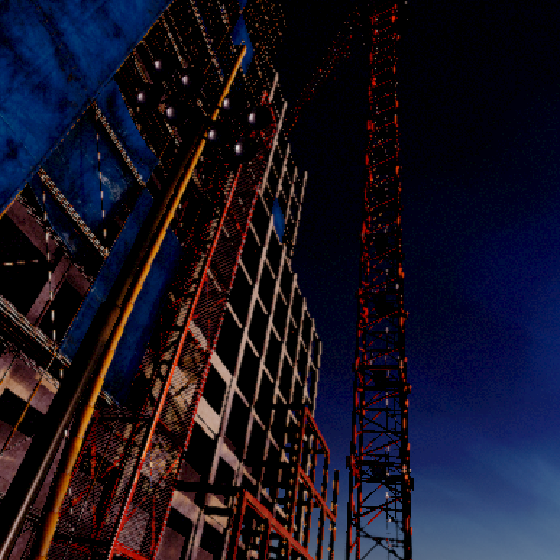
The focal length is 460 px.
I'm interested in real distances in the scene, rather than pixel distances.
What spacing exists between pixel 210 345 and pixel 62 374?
7.52m

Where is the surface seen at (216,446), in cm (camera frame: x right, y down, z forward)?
(-387, 983, 2791)

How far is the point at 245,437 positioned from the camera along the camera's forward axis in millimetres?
32171

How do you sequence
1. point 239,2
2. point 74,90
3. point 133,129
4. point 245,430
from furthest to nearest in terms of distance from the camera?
1. point 239,2
2. point 245,430
3. point 133,129
4. point 74,90

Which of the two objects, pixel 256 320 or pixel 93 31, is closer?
pixel 93 31

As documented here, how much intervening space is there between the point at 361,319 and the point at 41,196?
21.1 metres

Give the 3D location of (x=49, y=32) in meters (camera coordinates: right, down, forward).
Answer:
(-7.50, -8.04, 14.32)

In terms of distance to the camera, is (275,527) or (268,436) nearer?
(275,527)

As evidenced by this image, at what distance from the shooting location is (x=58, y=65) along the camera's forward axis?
14629mm

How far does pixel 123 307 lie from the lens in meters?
16.6

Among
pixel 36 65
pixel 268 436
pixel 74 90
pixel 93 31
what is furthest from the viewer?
pixel 268 436

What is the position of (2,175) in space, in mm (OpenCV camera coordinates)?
(-7756, -2910, 12416)

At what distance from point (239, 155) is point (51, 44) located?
357 inches

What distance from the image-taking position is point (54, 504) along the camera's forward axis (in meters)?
12.4

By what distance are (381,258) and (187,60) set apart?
18.3 meters

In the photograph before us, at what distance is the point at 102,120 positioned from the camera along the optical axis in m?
16.7

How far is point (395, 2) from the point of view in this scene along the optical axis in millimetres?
55459

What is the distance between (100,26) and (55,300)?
1083 cm

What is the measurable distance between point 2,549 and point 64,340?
9.92m

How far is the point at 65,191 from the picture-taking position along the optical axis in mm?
15418

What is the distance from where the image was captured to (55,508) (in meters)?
12.4

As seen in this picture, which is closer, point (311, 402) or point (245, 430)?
point (245, 430)

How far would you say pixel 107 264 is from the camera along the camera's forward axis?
16552 mm
